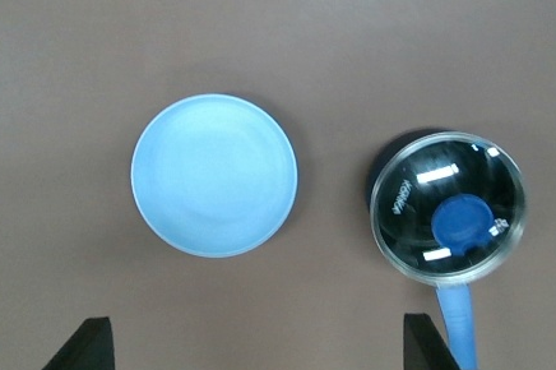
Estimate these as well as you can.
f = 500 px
Question: Quick check: width of the blue plate (inches)? Return JSON.
Answer: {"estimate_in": 7.8}

Question: Please report the distance between the lens and the blue plate. I need it in inches. Return JSON.
Answer: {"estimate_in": 24.3}

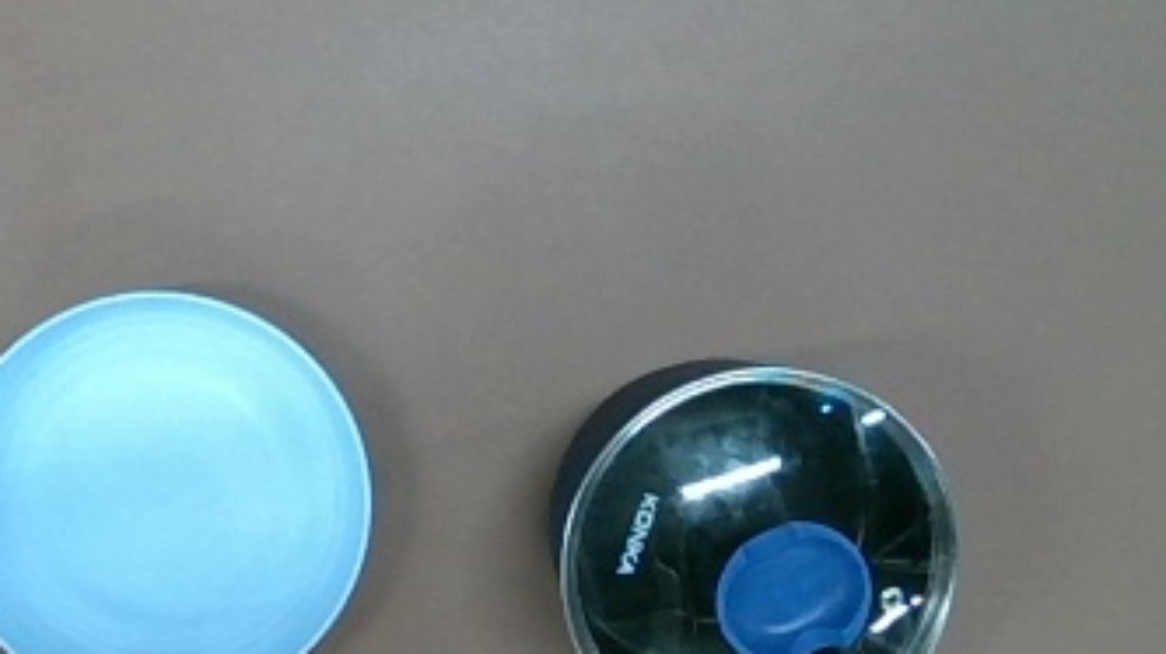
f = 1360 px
Question: Please report the distance between the lens and the blue plate. I need it in inches. Return JSON.
Answer: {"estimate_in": 25.7}

